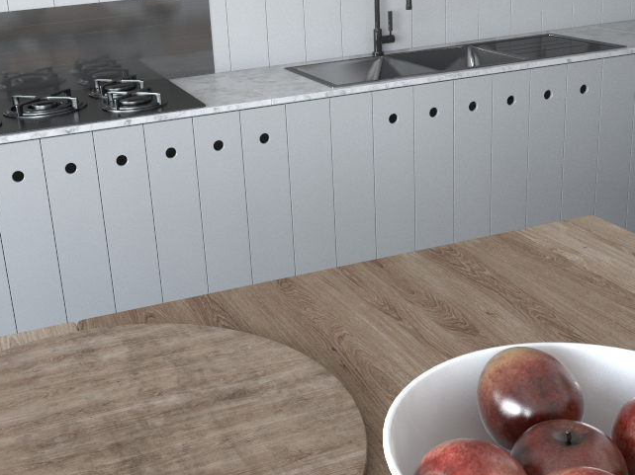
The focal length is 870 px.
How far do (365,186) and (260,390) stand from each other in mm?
1951

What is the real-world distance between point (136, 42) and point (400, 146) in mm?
1010

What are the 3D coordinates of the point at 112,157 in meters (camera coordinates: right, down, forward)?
(-0.62, -0.24, 2.59)

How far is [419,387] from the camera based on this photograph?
2.57 feet

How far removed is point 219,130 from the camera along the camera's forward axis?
8.84ft

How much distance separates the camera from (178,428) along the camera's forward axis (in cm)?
99

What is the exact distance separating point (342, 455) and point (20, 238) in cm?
188

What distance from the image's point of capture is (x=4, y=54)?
9.52ft

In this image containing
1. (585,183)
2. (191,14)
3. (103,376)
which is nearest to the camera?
(103,376)

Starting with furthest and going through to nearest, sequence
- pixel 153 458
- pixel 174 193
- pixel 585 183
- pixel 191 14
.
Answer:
pixel 585 183 > pixel 191 14 > pixel 174 193 > pixel 153 458

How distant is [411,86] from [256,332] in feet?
6.00

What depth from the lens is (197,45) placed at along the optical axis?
315cm

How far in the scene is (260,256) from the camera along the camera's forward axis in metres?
2.89

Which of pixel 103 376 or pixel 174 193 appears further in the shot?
pixel 174 193

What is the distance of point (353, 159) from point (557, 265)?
1.55 metres

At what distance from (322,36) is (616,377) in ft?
8.80

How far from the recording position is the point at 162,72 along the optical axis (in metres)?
3.14

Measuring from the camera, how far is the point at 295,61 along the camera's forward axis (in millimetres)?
3326

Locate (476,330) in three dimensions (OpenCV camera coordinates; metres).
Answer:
(0.22, 0.13, 1.22)

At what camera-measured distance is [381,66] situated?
3334mm

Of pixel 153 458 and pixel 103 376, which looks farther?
pixel 103 376

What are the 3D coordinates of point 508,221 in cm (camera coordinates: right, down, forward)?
(70, -6, 324)

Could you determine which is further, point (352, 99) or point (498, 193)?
point (498, 193)
